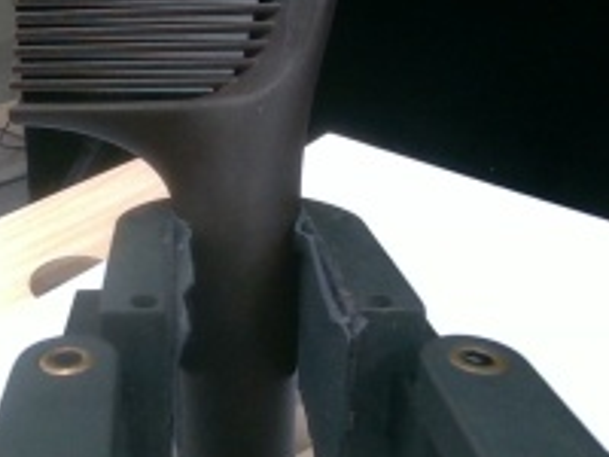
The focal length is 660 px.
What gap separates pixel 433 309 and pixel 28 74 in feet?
0.90

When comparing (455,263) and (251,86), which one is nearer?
(251,86)

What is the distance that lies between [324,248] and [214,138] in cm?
2.2

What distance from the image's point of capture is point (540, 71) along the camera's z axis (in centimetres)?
60.9

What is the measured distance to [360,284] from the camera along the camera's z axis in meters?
0.09

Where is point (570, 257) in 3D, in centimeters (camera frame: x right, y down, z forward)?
(14.4, 1.6, 40.4)

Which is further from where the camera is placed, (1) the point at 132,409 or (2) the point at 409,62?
(2) the point at 409,62

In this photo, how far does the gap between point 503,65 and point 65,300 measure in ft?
1.55

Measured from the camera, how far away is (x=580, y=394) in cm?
30.1

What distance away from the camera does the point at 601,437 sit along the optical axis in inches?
11.09

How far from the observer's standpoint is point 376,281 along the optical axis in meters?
0.09

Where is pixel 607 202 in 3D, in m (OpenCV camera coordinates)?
(0.242, -0.022, 0.601)

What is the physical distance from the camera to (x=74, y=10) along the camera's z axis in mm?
90

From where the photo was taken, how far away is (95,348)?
0.229 feet

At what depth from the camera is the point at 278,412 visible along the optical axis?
107mm

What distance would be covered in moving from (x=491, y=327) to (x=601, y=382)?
48 mm

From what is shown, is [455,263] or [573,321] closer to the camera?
[573,321]
